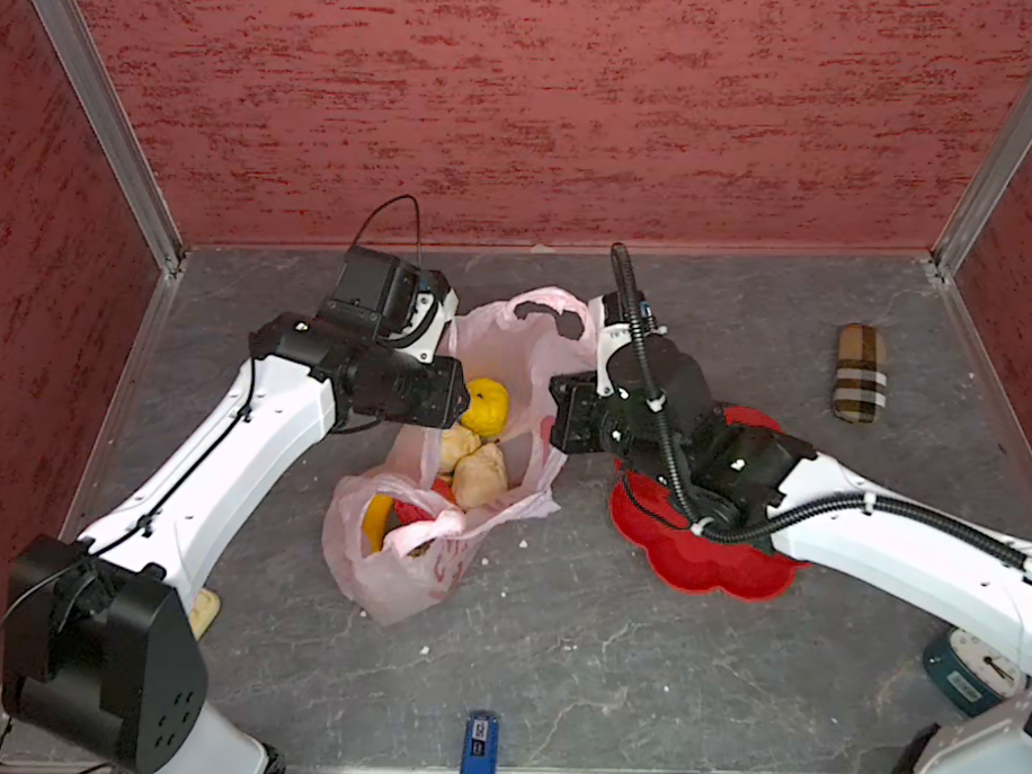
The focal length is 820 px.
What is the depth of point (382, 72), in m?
1.033
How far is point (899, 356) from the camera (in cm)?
112.0
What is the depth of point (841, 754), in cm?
80.6
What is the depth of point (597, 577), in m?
0.918
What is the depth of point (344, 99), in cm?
106.4
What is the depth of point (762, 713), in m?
0.828
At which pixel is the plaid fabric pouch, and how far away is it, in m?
(862, 377), 1.056 m
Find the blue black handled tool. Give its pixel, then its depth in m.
(483, 728), 0.781 m
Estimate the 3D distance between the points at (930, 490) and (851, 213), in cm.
42.7
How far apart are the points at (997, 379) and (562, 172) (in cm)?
68.7
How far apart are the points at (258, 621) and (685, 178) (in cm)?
79.1
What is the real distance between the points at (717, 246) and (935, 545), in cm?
81.9
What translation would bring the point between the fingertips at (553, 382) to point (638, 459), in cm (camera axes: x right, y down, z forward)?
6.3, 5.2, -15.5
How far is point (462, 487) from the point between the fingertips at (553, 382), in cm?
20.4
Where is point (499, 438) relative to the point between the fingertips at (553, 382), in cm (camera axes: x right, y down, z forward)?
-6.0, 8.2, 19.4
